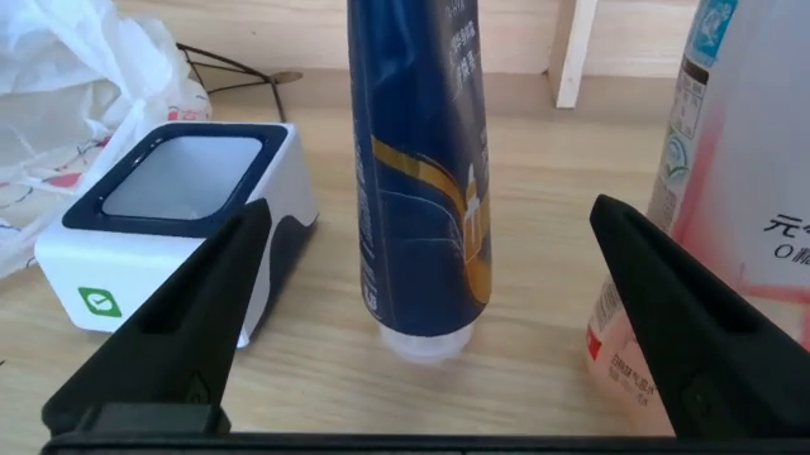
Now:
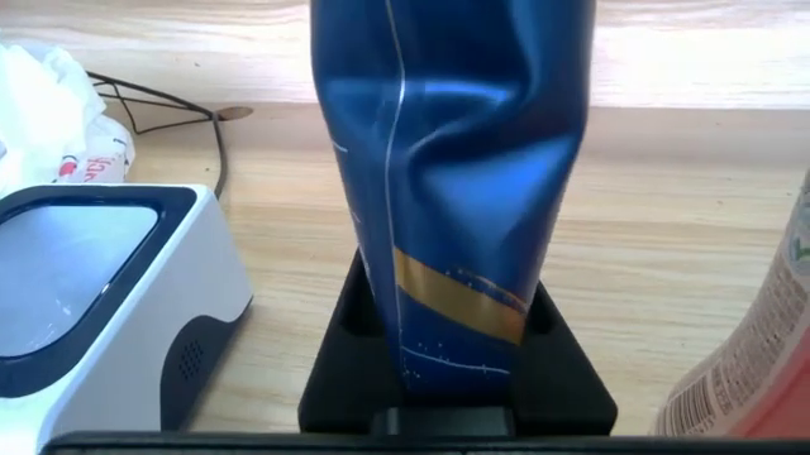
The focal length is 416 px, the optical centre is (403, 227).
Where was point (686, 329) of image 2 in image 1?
hidden
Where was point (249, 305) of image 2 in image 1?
[316, 219]
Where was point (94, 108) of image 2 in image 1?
[184, 69]
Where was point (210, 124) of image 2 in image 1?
[269, 86]
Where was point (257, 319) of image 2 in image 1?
[322, 230]
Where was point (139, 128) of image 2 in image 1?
[208, 88]
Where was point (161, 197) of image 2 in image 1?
[262, 131]
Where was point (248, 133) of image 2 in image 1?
[299, 94]
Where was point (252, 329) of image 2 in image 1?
[319, 236]
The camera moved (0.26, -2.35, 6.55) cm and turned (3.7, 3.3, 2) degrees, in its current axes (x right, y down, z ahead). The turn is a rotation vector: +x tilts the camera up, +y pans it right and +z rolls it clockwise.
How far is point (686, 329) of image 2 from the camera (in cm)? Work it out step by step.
Match in image 1: hidden, so can't triangulate
Estimated depth ≈ 18.2 cm
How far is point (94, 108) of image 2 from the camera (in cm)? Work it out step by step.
Match in image 1: (184, 69)
Lens distortion: small
Corrected for the turn = (184, 69) rotated by (-3.7, -3.3, -2) degrees = (153, 103)
Disparity in x = 153 - 94 = 59 px
Pixels from centre = 153 - 403 = -250 px
Depth = (focal length × move right - pixels from centre × move ahead) / disparity = (416 × 0.26 - (-250) × 6.55) / 59 = (108.16 - (-1637.5)) / 59 = 1745.66 / 59 = 29.6 cm
